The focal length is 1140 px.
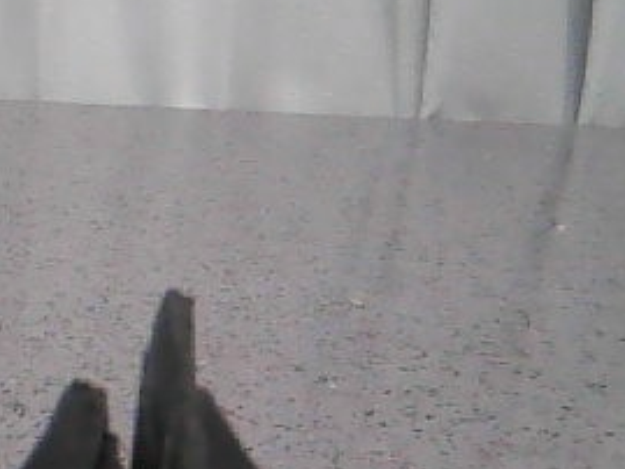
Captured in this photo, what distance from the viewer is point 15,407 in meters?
0.347

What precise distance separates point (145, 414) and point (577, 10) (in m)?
0.722

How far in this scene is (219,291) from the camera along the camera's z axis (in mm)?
455

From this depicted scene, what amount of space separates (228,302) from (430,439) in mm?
115

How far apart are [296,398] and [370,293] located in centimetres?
10.4

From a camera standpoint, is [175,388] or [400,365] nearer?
[175,388]

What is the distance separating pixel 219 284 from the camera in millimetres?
464

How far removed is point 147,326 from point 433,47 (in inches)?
16.75

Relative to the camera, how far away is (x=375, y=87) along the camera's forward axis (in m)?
0.789

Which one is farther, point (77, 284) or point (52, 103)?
point (52, 103)

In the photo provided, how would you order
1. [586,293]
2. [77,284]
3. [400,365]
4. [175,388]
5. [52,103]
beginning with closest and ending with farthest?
[175,388] → [400,365] → [77,284] → [586,293] → [52,103]

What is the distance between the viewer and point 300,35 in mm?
768

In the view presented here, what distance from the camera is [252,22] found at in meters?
0.759

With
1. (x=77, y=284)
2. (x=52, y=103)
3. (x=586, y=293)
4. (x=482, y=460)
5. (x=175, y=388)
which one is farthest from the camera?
(x=52, y=103)

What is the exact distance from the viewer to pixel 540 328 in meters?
0.456

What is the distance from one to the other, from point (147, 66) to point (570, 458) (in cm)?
47.1

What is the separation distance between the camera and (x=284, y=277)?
47.7cm

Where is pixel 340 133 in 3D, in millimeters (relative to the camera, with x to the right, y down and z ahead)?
(17, -65, 737)

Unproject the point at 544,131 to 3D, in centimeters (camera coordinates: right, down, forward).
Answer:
(15.4, -7.0, 79.6)

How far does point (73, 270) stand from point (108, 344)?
7.2cm

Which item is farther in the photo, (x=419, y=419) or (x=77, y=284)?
(x=77, y=284)

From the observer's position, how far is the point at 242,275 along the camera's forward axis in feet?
1.558

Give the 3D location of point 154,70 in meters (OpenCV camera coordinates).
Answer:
(-0.105, -0.110, 0.756)
